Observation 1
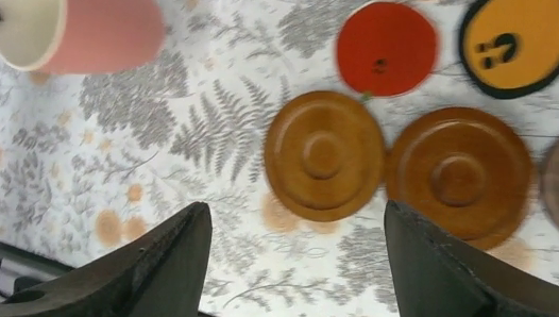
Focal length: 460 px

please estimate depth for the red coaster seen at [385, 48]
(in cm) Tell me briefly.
37 cm.
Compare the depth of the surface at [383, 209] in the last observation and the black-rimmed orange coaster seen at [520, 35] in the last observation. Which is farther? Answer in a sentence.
The surface at [383, 209] in the last observation is further.
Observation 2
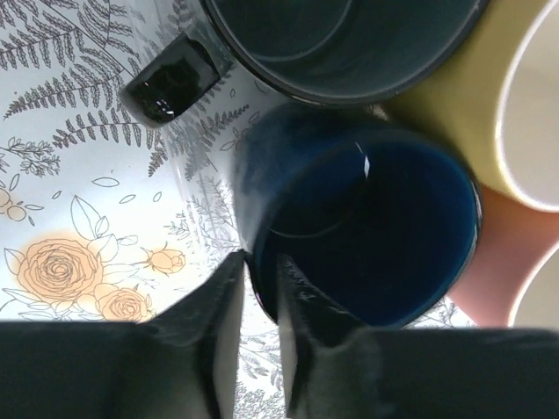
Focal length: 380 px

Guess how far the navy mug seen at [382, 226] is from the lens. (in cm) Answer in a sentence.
That's 20 cm.
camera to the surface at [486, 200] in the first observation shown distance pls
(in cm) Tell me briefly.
33 cm, roughly.
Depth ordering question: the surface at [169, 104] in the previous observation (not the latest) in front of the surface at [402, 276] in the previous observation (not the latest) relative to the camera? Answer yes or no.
No.
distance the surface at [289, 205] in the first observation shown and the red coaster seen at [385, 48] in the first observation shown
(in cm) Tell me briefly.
Straight line: 15 cm.
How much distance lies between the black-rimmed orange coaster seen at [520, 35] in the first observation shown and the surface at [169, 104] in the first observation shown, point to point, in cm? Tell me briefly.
Somewhere around 32 cm.
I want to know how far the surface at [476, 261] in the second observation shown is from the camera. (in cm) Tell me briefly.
16 cm from the camera.
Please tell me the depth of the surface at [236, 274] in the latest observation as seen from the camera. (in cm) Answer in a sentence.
It's about 11 cm away.
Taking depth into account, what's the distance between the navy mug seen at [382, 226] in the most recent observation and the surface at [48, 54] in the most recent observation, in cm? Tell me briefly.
Best guess: 17 cm.
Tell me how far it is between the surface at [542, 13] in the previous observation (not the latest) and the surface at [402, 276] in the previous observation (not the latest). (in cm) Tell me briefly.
roughly 28 cm
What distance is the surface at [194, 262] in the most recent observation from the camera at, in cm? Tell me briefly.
22 cm from the camera.
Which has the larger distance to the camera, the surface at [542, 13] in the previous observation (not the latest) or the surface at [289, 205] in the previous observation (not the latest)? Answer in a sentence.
I think the surface at [289, 205] in the previous observation (not the latest).
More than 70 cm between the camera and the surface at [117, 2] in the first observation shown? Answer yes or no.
No.
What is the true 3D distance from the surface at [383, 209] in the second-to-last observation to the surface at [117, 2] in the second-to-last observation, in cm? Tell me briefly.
About 25 cm apart.
